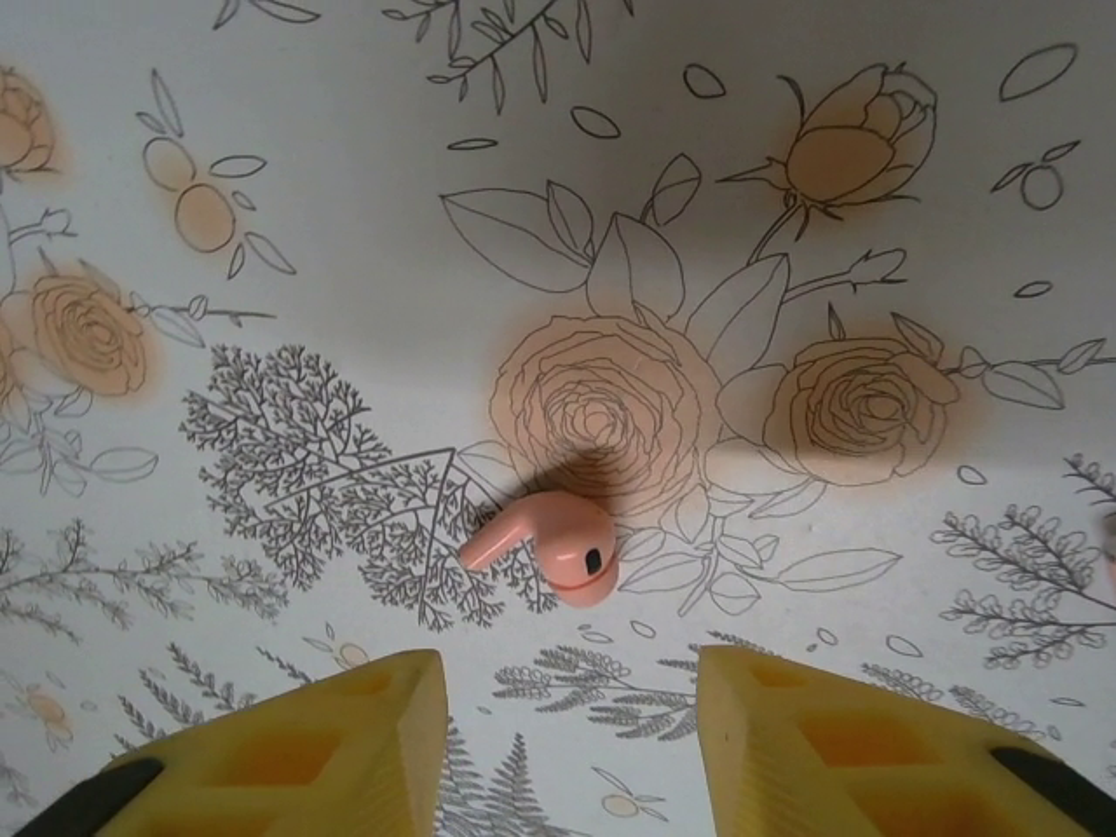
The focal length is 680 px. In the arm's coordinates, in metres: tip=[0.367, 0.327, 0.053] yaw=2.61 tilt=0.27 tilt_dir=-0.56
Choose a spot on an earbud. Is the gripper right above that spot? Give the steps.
Earbud: pixel (571, 530)
Where the gripper would land: (612, 558)
Error right in the image ~ -0.007 m
Error up in the image ~ 0.006 m
Image right, in the arm's axes = (cos(yaw), sin(yaw)) = (cos(2.61), sin(2.61)) = (-0.862, 0.507)
Image up, in the arm's axes = (-sin(yaw), cos(yaw)) = (-0.507, -0.862)
Move = error right * image right + error up * image up = -0.007 * (-0.862, 0.507) + 0.006 * (-0.507, -0.862) = (0.003, -0.009) m
Goal = tip + move = (0.367, 0.327) + (0.003, -0.009) = (0.370, 0.318) m
Distance to move = sqrt(0.003**2 + (-0.009)**2) = 0.009 m
Lined up (within 0.02 m)? 0.009 < 0.02, so yes
